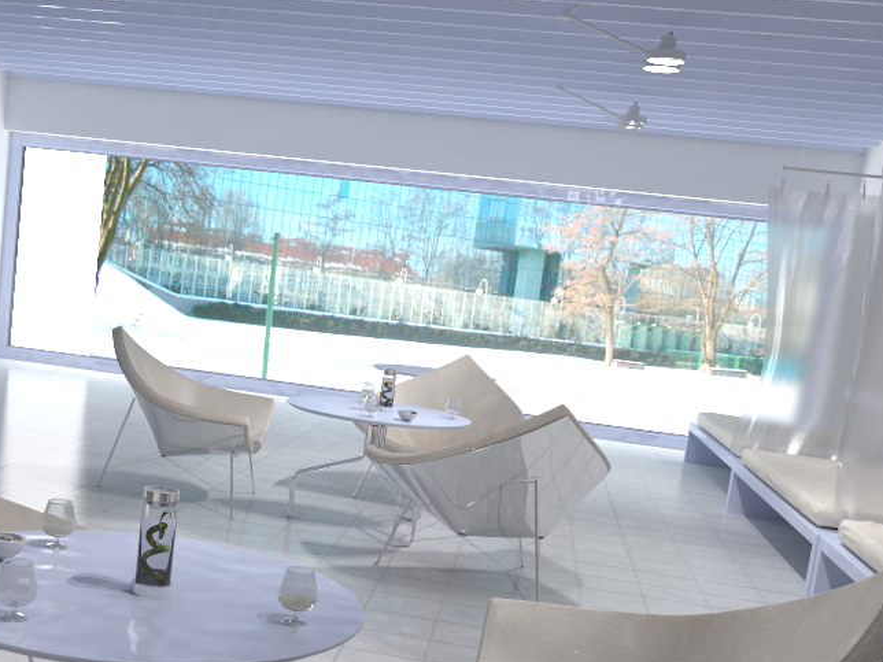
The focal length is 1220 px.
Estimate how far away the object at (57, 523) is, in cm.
236.8
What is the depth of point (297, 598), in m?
2.02
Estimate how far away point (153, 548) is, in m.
2.08
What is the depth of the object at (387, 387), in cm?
542.1
